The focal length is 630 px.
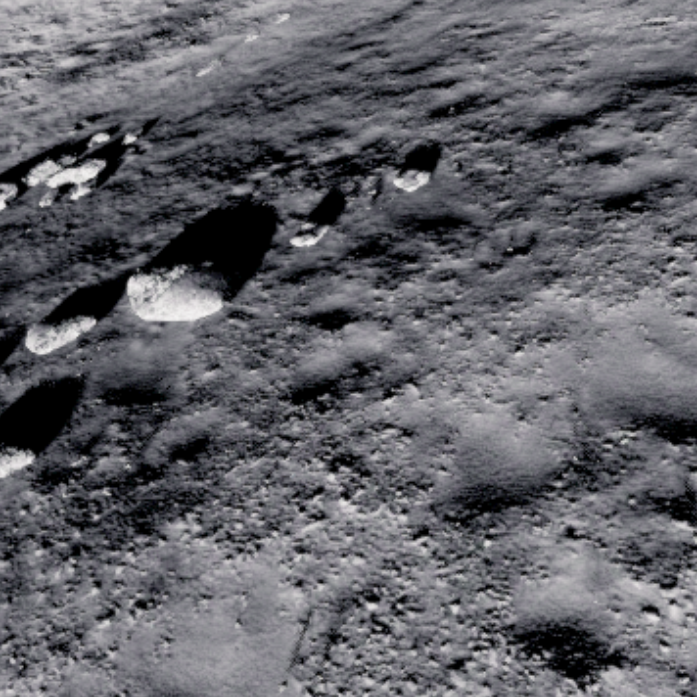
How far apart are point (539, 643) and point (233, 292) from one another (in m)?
5.47

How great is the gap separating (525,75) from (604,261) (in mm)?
5031

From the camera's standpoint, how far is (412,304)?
7070mm

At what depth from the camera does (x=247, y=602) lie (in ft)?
17.9

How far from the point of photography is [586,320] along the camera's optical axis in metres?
5.92

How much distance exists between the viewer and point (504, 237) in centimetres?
727

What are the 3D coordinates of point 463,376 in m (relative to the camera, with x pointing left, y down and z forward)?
(-1.13, 0.25, 6.09)

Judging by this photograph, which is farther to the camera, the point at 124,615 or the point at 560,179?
the point at 560,179

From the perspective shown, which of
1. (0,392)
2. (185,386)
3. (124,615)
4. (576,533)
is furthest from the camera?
(0,392)

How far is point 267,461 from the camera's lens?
6.30m

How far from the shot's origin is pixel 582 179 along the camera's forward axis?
24.6 feet

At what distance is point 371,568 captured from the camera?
17.1 ft

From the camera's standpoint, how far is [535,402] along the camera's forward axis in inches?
221

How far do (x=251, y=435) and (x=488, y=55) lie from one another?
8278mm

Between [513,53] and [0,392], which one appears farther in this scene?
[513,53]

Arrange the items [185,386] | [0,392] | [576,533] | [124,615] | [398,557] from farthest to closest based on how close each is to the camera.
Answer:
[0,392] → [185,386] → [124,615] → [398,557] → [576,533]

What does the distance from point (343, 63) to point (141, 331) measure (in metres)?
8.05

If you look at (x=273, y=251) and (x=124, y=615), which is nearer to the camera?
(x=124, y=615)

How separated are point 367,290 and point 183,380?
2344 mm

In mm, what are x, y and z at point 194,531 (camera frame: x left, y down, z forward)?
(1301, 1544, 6069)

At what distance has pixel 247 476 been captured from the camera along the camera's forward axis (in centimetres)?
626

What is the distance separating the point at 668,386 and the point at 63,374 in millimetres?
7227

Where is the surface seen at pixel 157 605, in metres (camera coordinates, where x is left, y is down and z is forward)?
(1.49, 2.01, 5.73)
